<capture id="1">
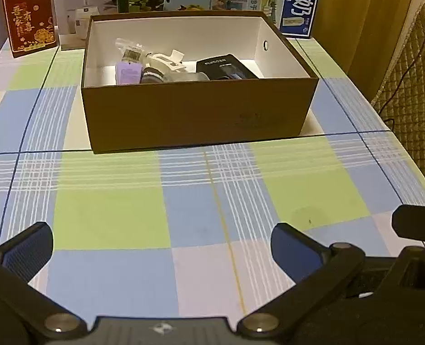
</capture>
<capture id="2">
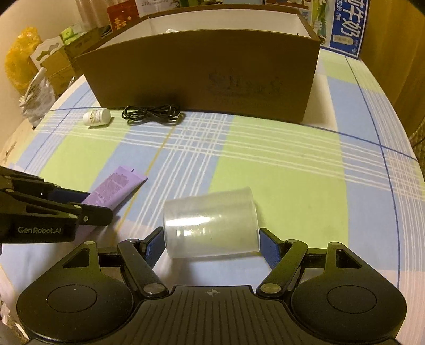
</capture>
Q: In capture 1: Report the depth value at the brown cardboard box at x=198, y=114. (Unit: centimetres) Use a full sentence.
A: The estimated depth of the brown cardboard box at x=198, y=114 from the camera is 46.8 cm.
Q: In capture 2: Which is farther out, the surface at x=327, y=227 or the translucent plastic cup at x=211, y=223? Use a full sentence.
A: Depth comparison of the surface at x=327, y=227 and the translucent plastic cup at x=211, y=223: the farther is the surface at x=327, y=227.
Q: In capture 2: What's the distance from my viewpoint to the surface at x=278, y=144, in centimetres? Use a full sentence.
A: Along the camera's viewing axis, the surface at x=278, y=144 is 22.3 cm out.
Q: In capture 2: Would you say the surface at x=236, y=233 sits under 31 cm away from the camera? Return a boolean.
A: true
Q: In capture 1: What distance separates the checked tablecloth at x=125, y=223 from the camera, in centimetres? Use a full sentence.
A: The distance between the lens and the checked tablecloth at x=125, y=223 is 41.1 cm.
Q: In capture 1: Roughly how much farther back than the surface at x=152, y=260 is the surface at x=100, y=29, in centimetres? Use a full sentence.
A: Depth-wise, the surface at x=100, y=29 exceeds the surface at x=152, y=260 by 18.7 cm.
